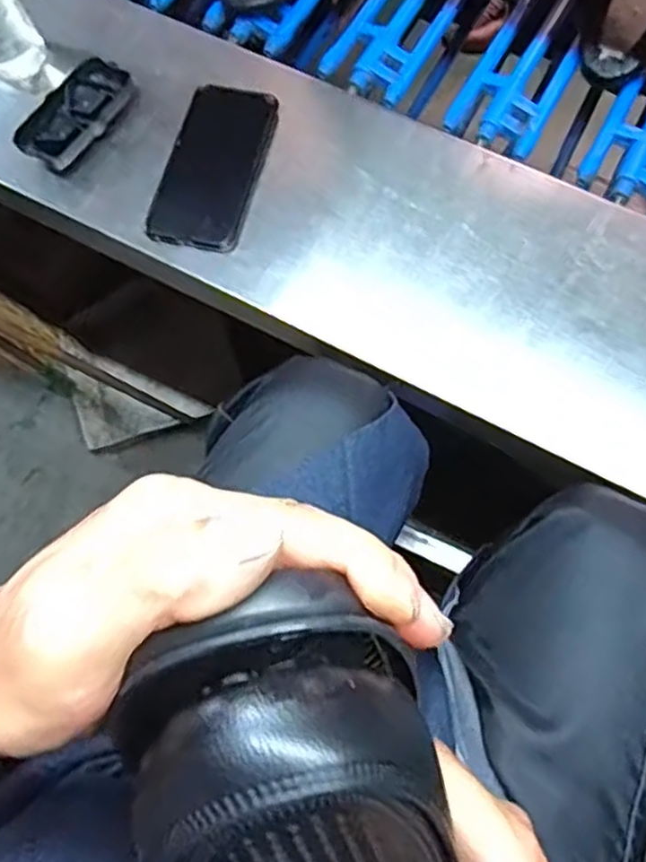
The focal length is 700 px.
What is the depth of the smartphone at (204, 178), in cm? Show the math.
Edges: (241, 89), (186, 246)
True size parallel to the image plane: about 14.6 cm
Size in pixels = sqrt((241 - 186)^2 + (246 - 89)^2) = 166 px
Distance = focal length * true size / size in pixels = 700 * 14.6 / 166 = 61.6 cm
